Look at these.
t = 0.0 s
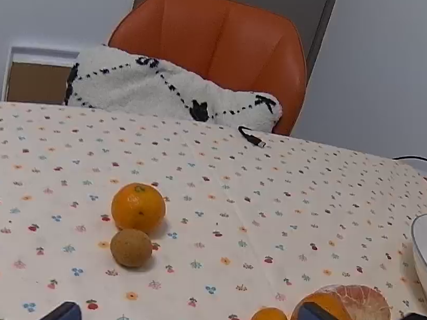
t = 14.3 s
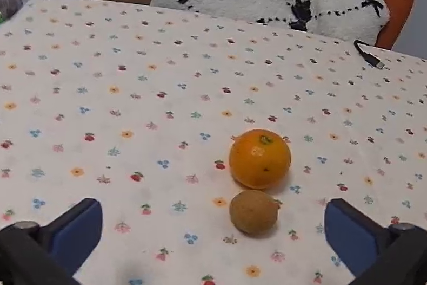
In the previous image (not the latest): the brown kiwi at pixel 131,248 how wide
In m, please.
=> 0.027 metres.
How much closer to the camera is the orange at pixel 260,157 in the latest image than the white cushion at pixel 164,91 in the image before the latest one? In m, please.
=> 0.531 metres.
